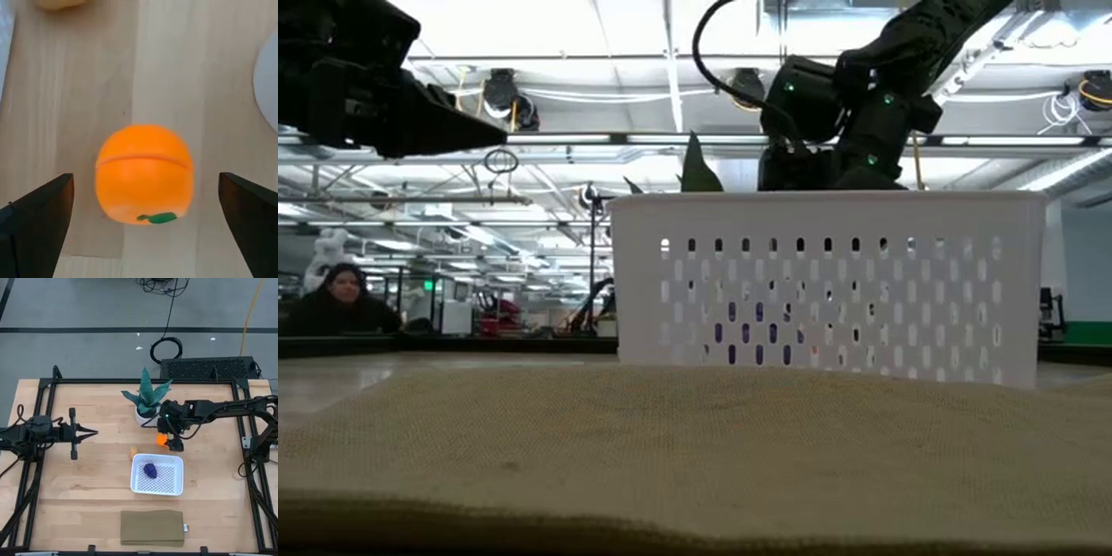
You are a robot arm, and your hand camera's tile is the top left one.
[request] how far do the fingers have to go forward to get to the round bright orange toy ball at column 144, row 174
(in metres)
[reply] The round bright orange toy ball at column 144, row 174 is 0.006m ahead.
